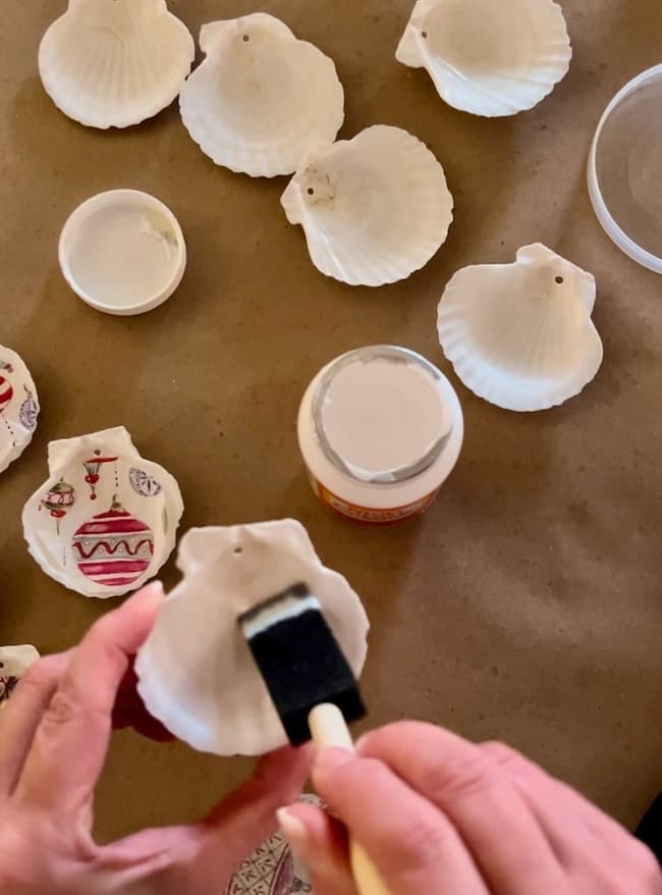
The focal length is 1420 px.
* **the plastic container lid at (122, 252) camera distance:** 69.0 cm
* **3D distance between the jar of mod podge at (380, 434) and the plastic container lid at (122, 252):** 18.6 cm
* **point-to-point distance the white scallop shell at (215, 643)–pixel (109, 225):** 26.0 cm
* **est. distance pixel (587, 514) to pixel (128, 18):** 33.1 cm
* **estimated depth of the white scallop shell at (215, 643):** 51.6 cm
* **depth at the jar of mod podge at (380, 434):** 58.2 cm
